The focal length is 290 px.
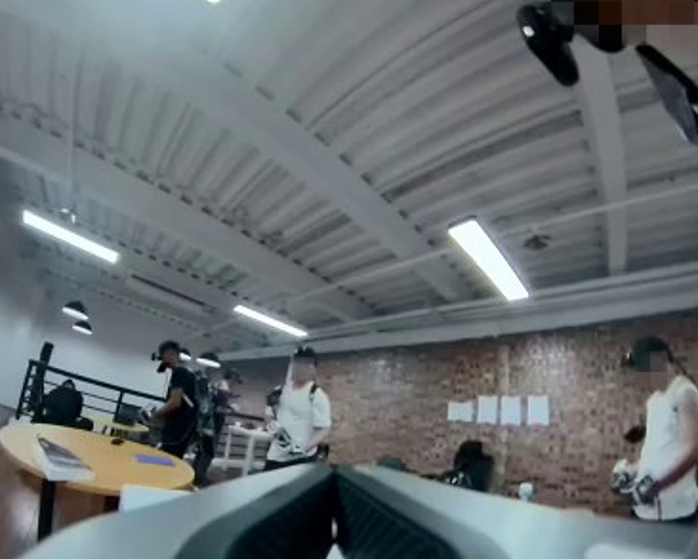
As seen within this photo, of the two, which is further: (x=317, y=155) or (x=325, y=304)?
(x=325, y=304)

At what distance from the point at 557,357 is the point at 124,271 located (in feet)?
18.994

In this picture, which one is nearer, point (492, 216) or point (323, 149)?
point (323, 149)

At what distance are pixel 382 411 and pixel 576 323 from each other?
2.541m

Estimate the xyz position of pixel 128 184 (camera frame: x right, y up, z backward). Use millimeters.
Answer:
(-2016, 966, -2241)

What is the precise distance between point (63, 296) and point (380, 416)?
204.44 inches

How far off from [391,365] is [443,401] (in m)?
0.938

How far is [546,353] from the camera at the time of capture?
2.599 m

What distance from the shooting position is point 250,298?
464.4cm

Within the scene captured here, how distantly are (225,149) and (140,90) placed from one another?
76.6 cm

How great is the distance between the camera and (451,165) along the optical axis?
1970mm

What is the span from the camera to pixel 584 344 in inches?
94.04

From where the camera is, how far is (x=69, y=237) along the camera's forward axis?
2.259 metres

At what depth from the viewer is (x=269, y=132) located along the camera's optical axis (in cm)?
162.2

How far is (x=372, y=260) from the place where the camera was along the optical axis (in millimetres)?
3230

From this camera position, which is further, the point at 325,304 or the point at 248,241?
the point at 325,304

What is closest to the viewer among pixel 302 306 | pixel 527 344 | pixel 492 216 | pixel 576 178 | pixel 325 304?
pixel 576 178

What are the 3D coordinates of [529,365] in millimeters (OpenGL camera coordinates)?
(1896, -835, -2664)

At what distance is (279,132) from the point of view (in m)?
1.676

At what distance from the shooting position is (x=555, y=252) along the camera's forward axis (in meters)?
2.532

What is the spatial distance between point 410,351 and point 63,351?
5258mm

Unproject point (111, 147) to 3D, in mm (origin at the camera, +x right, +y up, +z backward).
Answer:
(-2021, 1239, -1985)

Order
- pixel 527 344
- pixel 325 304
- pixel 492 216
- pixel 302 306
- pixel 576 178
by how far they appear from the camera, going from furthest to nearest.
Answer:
1. pixel 302 306
2. pixel 325 304
3. pixel 527 344
4. pixel 492 216
5. pixel 576 178
